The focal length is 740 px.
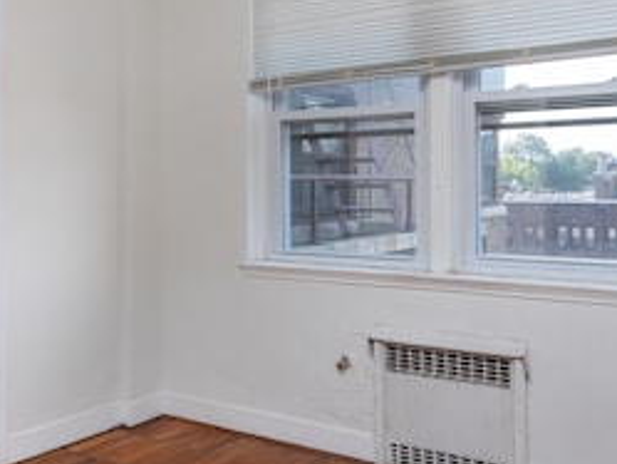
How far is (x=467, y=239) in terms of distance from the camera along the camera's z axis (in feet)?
10.1

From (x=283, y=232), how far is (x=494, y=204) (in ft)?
3.65

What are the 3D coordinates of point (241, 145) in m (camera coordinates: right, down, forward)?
(-0.32, -0.43, 3.59)

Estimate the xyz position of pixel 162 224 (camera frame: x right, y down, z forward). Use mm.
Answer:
(-764, -48, 3921)

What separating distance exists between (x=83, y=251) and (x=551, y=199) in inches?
87.0

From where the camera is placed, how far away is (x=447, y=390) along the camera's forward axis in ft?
9.88

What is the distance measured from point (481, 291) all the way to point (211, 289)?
4.67 ft

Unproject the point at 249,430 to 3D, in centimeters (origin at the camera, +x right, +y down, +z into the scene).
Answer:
(-28, 95, 366)

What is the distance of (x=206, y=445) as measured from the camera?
3.54m

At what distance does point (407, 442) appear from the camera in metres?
3.14

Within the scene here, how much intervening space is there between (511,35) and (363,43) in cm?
70

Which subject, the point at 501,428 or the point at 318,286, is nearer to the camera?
the point at 501,428

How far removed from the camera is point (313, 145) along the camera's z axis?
3565 mm

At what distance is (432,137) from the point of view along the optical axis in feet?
10.1

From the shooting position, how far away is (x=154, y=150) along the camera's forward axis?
389cm

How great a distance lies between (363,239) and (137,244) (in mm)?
1218

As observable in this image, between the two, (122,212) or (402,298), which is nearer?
(402,298)

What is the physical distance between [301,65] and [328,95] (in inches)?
7.5

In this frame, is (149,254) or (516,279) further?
(149,254)

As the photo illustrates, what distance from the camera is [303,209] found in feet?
12.0

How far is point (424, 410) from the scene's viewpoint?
3072 millimetres
